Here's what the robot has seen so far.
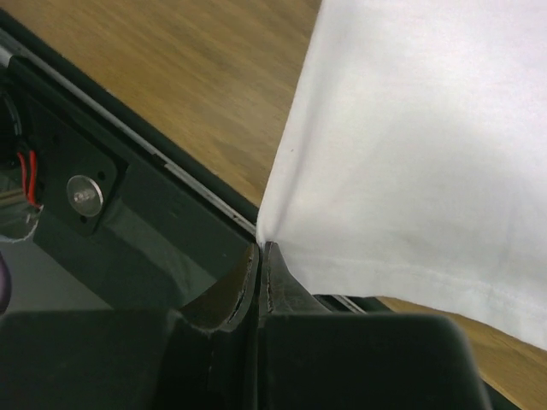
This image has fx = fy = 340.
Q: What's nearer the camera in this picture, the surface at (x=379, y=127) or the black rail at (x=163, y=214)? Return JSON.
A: {"value": "surface at (x=379, y=127)"}
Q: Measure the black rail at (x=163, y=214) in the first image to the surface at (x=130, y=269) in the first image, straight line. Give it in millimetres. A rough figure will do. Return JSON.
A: {"value_mm": 58}
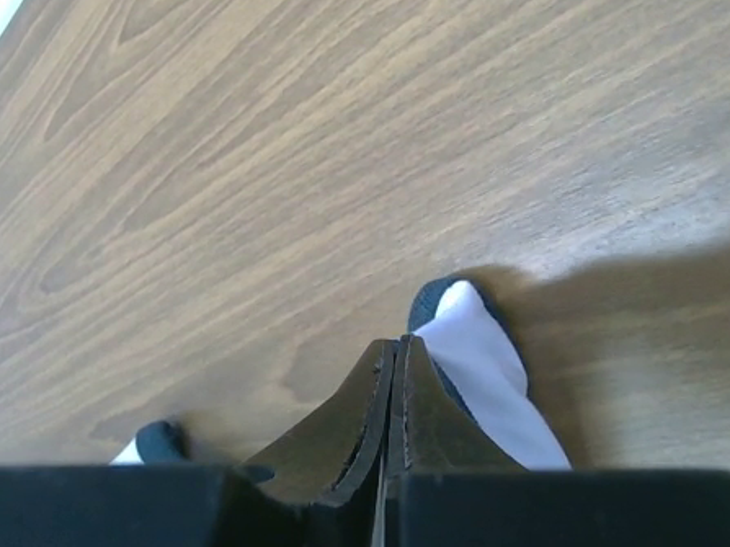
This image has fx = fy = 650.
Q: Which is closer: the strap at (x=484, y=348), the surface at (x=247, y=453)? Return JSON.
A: {"value": "strap at (x=484, y=348)"}
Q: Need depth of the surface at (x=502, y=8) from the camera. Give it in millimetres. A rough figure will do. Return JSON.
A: {"value_mm": 171}
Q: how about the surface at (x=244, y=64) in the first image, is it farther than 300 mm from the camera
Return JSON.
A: {"value": false}
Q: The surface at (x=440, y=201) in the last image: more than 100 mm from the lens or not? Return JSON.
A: {"value": true}
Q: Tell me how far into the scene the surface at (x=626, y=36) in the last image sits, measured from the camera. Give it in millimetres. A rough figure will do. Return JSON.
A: {"value_mm": 150}
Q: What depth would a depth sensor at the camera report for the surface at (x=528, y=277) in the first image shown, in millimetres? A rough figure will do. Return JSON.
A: {"value_mm": 167}
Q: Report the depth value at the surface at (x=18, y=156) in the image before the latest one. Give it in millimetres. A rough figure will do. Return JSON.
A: {"value_mm": 241}
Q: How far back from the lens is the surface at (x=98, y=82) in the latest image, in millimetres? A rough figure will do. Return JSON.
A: {"value_mm": 320}
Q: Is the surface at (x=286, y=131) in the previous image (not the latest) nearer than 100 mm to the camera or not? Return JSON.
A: {"value": false}
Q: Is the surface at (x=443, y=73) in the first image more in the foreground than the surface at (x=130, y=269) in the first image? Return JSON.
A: {"value": true}
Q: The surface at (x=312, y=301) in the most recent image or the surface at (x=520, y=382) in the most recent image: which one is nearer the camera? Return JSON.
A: {"value": "surface at (x=520, y=382) in the most recent image"}
